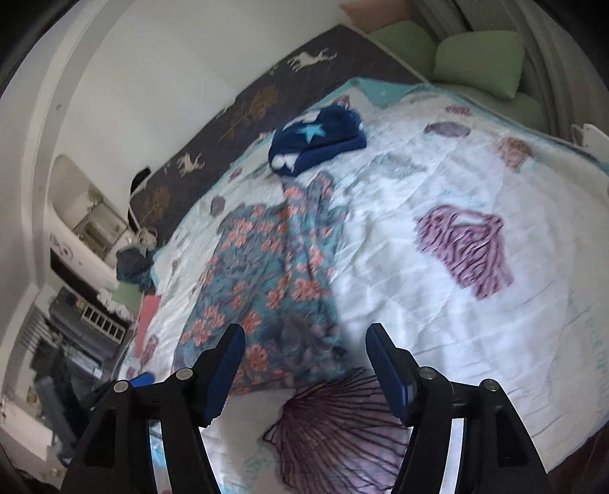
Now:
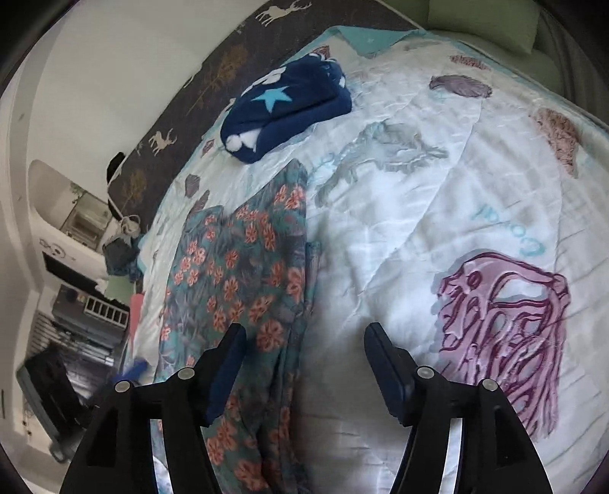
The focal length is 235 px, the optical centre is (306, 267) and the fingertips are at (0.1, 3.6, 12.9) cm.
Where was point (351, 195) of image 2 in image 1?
[366, 188]
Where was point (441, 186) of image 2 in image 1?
[420, 184]
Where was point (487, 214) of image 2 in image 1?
[448, 193]
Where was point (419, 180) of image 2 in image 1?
[407, 181]
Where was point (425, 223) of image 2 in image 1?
[410, 198]
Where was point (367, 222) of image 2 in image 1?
[376, 198]
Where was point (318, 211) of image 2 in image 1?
[344, 199]
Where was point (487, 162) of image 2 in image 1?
[451, 171]
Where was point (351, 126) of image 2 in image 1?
[366, 156]
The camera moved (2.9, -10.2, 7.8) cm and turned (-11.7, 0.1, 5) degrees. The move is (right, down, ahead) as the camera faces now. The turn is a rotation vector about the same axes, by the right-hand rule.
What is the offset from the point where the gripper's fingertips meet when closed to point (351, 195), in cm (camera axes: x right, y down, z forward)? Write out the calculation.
Match in image 1: (366, 188)
Lens distortion: too large to triangulate
Estimated depth ≈ 16.7 cm
Right of the camera ≈ 3.4 cm
Down from the camera ≈ -5.3 cm
From the fingertips = (right, down, depth) − fingertips = (3.4, -5.3, 16.7) − (0.1, 3.6, 12.9) = (3.3, -8.9, 3.8) cm
Between the fingers? no
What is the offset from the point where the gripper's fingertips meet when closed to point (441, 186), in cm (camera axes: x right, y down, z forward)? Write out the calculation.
Match in image 1: (420, 184)
Lens distortion: too large to triangulate
Estimated depth ≈ 14.2 cm
Right of the camera ≈ 9.8 cm
Down from the camera ≈ -5.9 cm
From the fingertips = (right, down, depth) − fingertips = (9.8, -5.9, 14.2) − (0.1, 3.6, 12.9) = (9.7, -9.5, 1.3) cm
Between the fingers? no
